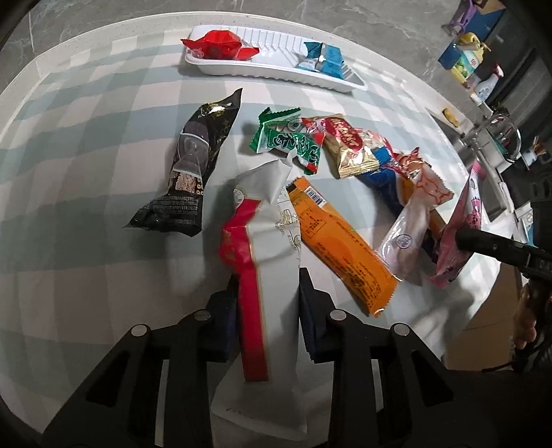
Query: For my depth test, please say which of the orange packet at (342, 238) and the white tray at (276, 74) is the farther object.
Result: The white tray.
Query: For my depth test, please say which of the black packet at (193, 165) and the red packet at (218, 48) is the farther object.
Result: The red packet.
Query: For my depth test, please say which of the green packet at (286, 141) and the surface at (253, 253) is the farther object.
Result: The green packet at (286, 141).
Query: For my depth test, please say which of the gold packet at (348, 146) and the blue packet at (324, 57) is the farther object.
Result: The blue packet.
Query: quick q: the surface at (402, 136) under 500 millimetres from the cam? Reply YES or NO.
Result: YES
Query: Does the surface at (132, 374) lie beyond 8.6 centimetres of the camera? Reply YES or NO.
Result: NO
